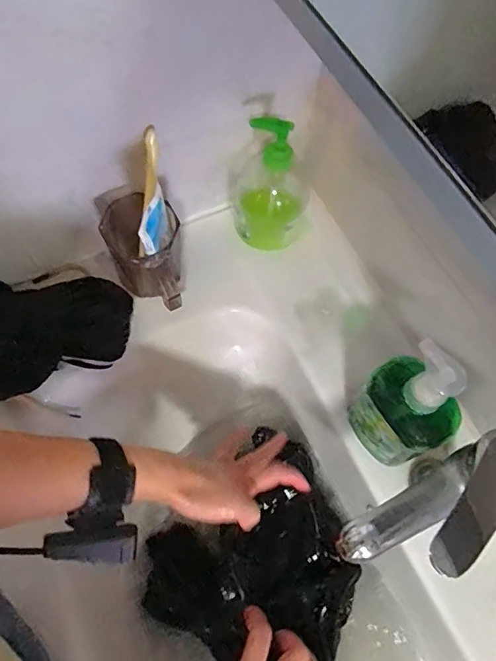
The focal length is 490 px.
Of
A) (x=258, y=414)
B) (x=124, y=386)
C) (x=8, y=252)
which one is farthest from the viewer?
(x=258, y=414)

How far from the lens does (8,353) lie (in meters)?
0.482

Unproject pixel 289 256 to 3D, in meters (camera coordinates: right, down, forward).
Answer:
(0.051, -0.089, 0.588)

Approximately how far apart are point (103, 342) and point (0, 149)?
20.3 cm

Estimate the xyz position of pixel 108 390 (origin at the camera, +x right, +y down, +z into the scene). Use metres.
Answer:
(-0.161, 0.069, 0.565)

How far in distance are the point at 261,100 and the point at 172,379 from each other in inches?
12.87

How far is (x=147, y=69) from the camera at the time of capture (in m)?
0.406

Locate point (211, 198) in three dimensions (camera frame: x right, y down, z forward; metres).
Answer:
(-0.043, -0.155, 0.574)

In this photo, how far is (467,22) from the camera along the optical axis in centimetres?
54.5

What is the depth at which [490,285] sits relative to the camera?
507 millimetres

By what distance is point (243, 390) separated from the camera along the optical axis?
24.54 inches

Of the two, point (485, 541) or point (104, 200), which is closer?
point (485, 541)

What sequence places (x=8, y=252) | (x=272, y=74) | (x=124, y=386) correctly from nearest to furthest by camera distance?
(x=272, y=74) < (x=8, y=252) < (x=124, y=386)

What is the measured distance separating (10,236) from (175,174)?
0.599 feet

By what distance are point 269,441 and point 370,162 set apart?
0.321 m

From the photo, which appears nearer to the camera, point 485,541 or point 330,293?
point 485,541

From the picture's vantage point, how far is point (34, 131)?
1.365 ft

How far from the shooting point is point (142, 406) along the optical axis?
1.930ft

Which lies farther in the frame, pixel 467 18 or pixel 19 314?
pixel 467 18

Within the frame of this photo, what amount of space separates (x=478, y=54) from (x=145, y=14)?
17.26 inches

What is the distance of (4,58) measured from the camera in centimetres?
35.0

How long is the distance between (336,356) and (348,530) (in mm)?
217

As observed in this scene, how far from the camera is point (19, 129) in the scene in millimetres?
409
